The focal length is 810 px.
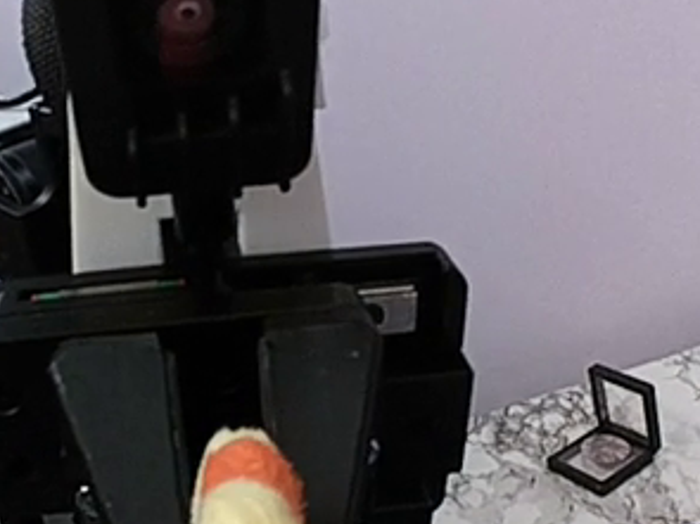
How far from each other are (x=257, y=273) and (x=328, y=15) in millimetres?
595

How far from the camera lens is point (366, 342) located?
0.447 feet

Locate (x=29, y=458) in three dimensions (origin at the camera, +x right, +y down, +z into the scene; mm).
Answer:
(-63, 39, 149)

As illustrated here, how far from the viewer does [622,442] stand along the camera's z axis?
2.264 feet

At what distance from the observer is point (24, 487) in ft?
0.498

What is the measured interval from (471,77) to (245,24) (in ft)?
2.228

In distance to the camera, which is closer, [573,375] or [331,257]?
[331,257]

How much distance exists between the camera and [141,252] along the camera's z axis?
19.1 centimetres

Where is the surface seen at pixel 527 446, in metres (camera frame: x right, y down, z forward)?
(0.169, 0.168, 0.732)

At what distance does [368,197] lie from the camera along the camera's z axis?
766 millimetres

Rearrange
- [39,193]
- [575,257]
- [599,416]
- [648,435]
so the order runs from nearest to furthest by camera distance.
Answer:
[39,193] < [648,435] < [599,416] < [575,257]

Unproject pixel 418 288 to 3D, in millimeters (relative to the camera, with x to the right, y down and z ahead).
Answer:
(14, 5, 164)

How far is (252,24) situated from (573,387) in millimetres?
818

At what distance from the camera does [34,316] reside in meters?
0.143

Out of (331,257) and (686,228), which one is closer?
(331,257)

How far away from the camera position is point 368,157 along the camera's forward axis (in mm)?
756

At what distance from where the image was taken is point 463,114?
2.507 feet

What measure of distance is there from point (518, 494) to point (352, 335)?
1.892ft

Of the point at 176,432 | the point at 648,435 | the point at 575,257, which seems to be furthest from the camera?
the point at 575,257

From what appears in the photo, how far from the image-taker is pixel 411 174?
0.769 m

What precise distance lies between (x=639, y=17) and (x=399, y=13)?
25.5 cm

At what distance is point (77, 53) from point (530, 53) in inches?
28.16

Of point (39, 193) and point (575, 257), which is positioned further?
point (575, 257)
